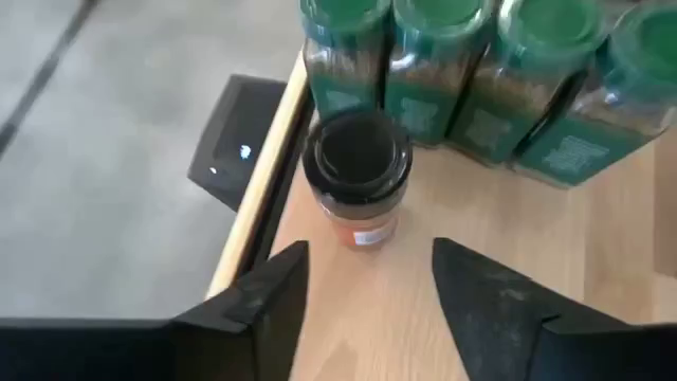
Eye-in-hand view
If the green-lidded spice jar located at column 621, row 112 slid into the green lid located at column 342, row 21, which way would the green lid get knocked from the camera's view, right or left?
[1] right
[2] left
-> [2] left
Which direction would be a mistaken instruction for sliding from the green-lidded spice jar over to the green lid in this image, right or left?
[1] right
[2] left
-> [1] right
